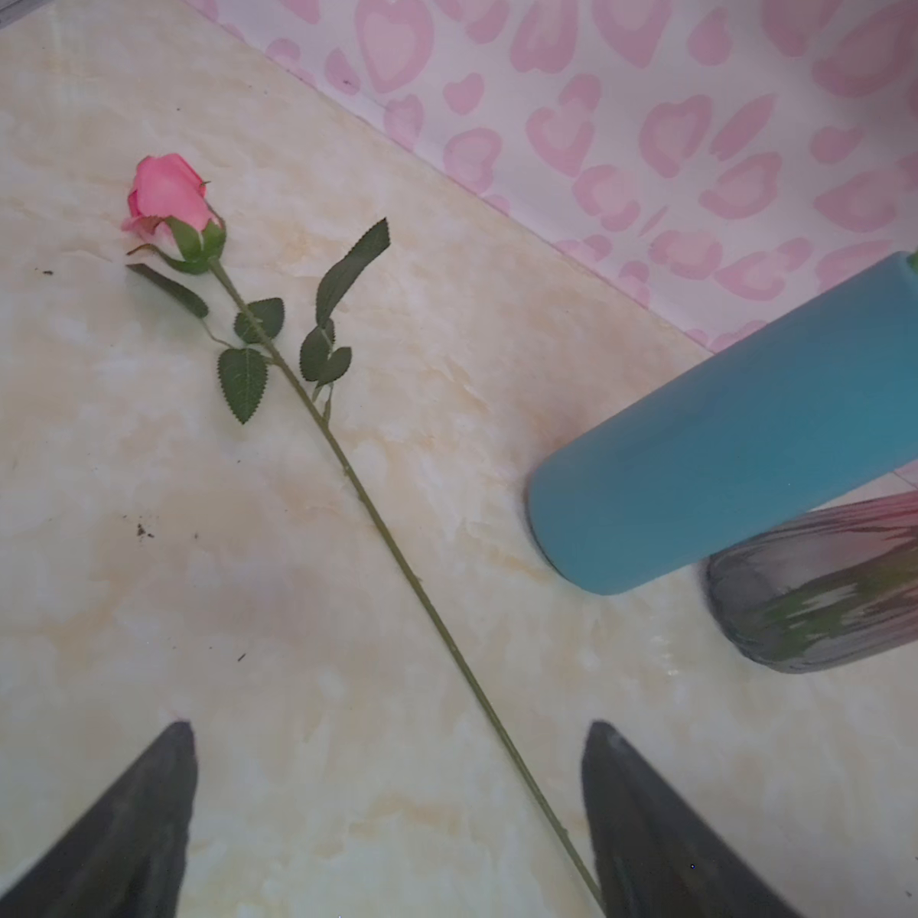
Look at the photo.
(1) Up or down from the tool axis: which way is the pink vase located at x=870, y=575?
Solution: down
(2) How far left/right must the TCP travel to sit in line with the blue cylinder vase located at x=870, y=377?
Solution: 0.19 m right
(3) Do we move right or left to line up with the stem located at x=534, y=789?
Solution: right
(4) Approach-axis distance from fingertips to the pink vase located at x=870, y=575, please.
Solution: 0.19 m
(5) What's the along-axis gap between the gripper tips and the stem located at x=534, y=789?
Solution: 0.11 m
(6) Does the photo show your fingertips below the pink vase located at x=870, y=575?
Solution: yep
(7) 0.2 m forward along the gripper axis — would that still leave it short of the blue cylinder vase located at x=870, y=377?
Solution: nope
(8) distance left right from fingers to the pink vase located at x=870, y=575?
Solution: 0.30 m right
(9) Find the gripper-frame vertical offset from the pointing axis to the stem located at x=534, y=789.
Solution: 0.18 m down
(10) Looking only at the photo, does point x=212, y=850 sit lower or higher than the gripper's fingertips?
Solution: lower
